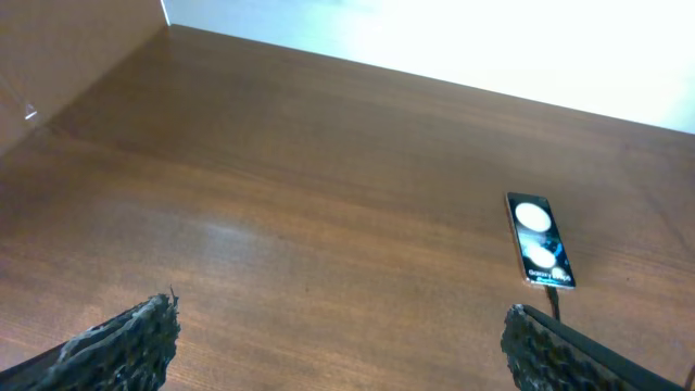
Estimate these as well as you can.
The camera sees the surface at <315, 302> at a depth of 43.0 centimeters.
Measured from the camera, the surface at <307, 294> is 43.4 centimeters away.
In this image, the depth of the surface at <329, 216> is roughly 51.7 centimeters.
The range from the camera to the surface at <629, 291> is 49.8 centimeters.
The front-to-back separation from the surface at <126, 287> back to the surface at <514, 232> is 12.6 centimeters.
The distance from the camera to the surface at <485, 133> is 69.9 centimeters.
